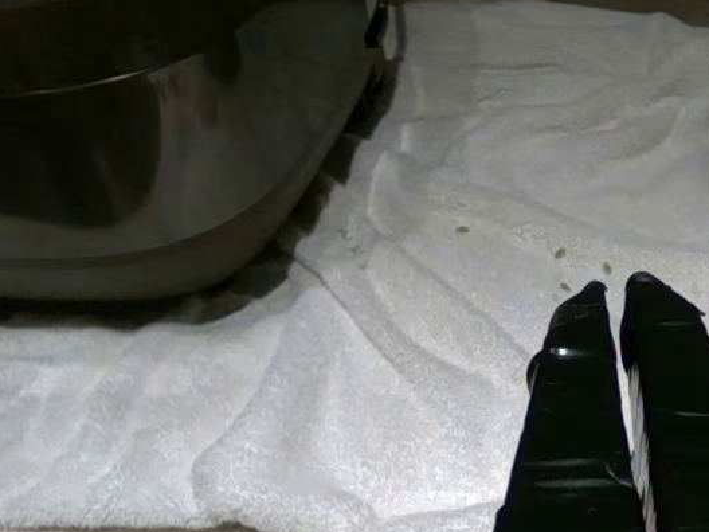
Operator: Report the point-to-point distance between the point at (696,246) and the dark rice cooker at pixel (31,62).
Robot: 34 cm
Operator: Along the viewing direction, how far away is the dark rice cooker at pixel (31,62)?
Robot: 40 cm
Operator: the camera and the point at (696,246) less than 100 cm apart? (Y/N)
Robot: Y
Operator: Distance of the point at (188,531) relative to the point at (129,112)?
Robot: 18 cm
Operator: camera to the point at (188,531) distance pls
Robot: 40 cm
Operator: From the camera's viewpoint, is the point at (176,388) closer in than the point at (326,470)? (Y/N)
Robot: N
